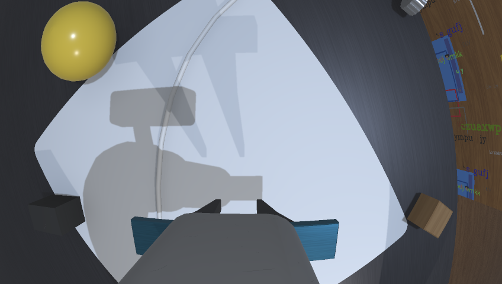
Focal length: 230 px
Relative to where the gripper currently aims, the block at (x=430, y=215) lies 0.189 metres right and 0.026 metres down.
Aiming the tool tip at the ball at (x=78, y=41) without moving forward requires 0.121 metres left and 0.125 metres up.
The TCP must translate sideways to align with pixel (x=278, y=68), by 0.033 metres right.
